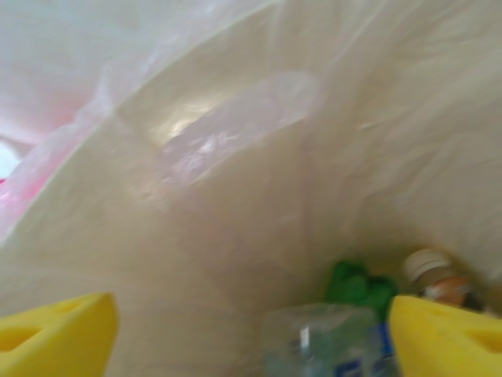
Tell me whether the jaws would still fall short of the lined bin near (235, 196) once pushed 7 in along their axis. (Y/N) N
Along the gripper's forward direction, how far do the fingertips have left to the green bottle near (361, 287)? 5.3 in
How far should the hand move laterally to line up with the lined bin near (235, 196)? left by 0.4 in
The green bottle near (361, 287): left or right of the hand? right
